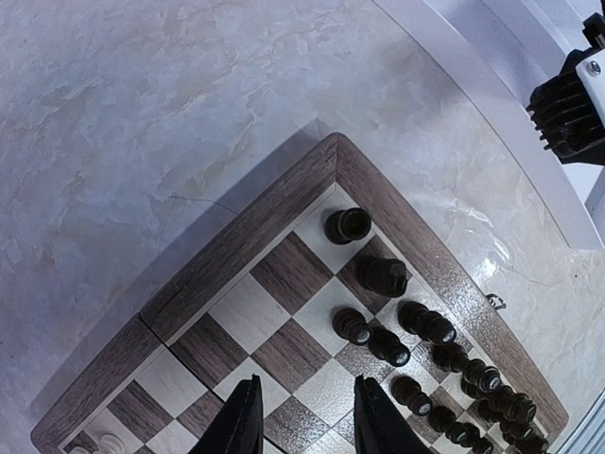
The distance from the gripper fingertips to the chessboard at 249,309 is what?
7.2 centimetres
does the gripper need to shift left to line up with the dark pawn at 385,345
no
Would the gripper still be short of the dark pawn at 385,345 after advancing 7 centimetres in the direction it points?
no
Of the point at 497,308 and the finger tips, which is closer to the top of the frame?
the point at 497,308
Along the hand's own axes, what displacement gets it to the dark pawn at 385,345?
right: 3.9 centimetres, down: 3.1 centimetres and forward: 4.9 centimetres
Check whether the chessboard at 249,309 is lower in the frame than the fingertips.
no
